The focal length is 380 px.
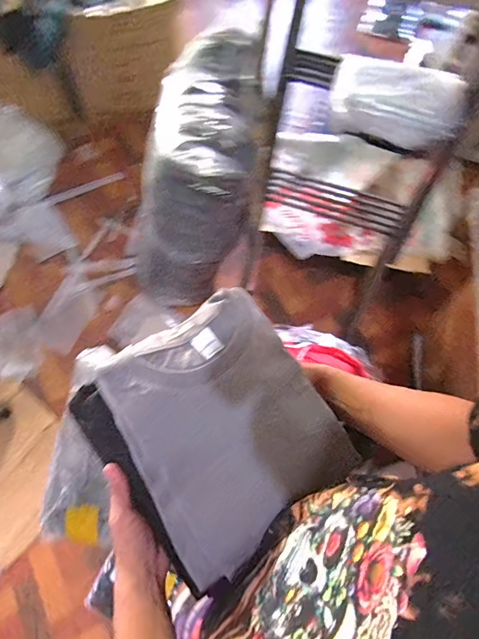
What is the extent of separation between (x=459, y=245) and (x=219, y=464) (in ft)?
4.216

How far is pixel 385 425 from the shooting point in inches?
18.96

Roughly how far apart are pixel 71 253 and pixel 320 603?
162.5 centimetres

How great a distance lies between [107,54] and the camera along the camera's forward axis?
4.905ft

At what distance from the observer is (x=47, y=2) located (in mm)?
1366

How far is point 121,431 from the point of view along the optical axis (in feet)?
1.341

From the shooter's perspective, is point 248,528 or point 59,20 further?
point 59,20

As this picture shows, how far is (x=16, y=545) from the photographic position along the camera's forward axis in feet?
3.952

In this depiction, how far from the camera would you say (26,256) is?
1.592 metres

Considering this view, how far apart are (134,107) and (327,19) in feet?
4.074

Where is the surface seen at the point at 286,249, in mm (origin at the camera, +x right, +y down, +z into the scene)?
(172, -255, 1399)

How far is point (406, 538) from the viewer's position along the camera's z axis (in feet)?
0.801

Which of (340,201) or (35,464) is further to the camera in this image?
(35,464)

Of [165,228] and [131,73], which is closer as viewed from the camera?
[165,228]

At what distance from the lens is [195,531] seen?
404mm

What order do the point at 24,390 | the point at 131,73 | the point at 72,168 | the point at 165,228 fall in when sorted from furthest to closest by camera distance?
the point at 72,168 > the point at 131,73 > the point at 24,390 > the point at 165,228

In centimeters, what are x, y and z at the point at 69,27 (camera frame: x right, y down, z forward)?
(-63.5, -109.1, 143.1)

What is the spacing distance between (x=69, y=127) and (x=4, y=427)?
1.284 metres

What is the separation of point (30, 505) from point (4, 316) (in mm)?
702

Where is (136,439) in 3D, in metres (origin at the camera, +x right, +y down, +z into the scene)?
(-0.108, 0.126, 0.401)

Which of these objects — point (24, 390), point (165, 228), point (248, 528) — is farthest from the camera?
point (24, 390)

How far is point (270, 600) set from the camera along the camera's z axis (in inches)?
12.96

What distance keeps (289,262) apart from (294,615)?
4.079 ft
